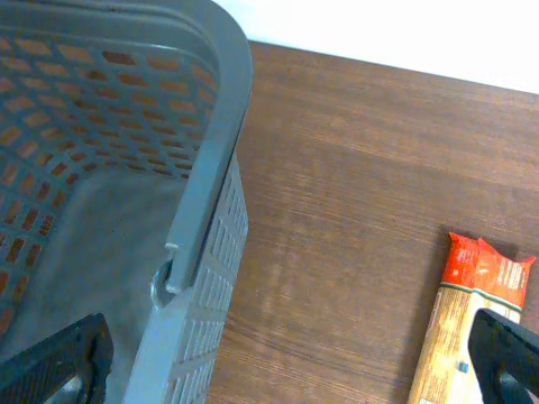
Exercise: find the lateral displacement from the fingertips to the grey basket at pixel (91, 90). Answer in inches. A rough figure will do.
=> Just about 7 inches left.
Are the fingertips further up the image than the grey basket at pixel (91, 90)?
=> No.
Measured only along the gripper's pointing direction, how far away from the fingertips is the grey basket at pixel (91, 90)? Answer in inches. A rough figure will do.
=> 10 inches more.
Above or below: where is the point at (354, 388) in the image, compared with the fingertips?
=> The point at (354, 388) appears below the fingertips in the image.
